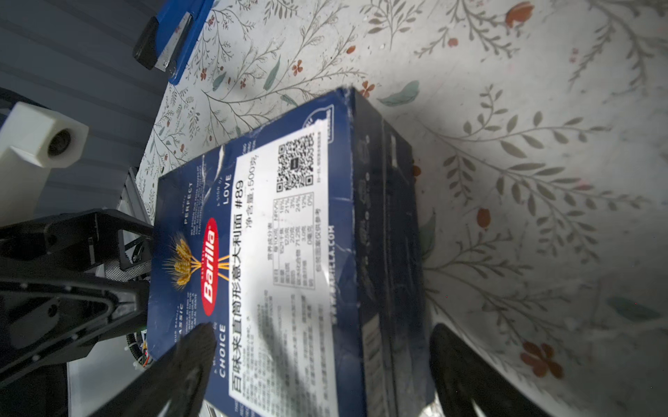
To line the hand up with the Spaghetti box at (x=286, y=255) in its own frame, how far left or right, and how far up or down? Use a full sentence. Aligning the claw with the Spaghetti box at (x=286, y=255) in the end effector's frame takes 0.014 metres to the left and 0.025 metres up.
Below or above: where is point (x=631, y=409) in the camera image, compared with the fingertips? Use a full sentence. In the camera image, point (x=631, y=409) is below the fingertips.
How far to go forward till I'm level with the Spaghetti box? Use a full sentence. Counting only the direction the gripper points, the Spaghetti box is ahead of the jaw tips by 0.017 metres.
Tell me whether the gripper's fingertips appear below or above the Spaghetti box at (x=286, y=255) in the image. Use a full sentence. The gripper's fingertips appear below the Spaghetti box at (x=286, y=255) in the image.
